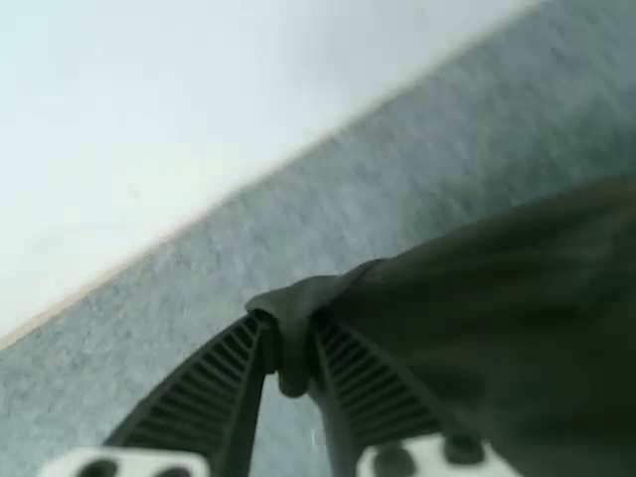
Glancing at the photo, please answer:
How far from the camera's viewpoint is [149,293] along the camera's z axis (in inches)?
13.88

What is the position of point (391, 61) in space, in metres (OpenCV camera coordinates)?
(0.048, -0.115, 0.292)

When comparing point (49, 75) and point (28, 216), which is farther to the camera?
point (28, 216)

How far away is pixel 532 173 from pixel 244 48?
0.17 m

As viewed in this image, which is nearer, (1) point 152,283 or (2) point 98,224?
(2) point 98,224

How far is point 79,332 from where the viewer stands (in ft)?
1.23

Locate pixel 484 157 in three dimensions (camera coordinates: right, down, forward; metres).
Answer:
(0.100, -0.049, 0.267)

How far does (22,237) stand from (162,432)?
0.940 ft

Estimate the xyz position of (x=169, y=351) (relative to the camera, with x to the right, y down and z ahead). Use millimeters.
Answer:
(-107, 81, 327)

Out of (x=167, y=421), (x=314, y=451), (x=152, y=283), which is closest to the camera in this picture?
(x=167, y=421)

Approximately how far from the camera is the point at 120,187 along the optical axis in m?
0.30

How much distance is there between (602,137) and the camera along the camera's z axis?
24.1 cm

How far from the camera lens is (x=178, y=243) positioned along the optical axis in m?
0.35

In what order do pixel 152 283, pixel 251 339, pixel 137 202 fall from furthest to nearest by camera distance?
pixel 152 283
pixel 137 202
pixel 251 339

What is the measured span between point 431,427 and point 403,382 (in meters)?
0.01

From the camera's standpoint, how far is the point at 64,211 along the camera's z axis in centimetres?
30.2

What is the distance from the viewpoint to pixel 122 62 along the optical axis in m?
0.23

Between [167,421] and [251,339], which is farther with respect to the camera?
[251,339]

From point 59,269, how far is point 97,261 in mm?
28

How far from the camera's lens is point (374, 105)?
313mm

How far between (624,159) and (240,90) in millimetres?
214

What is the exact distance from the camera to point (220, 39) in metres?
0.23

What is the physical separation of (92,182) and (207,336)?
0.13 meters
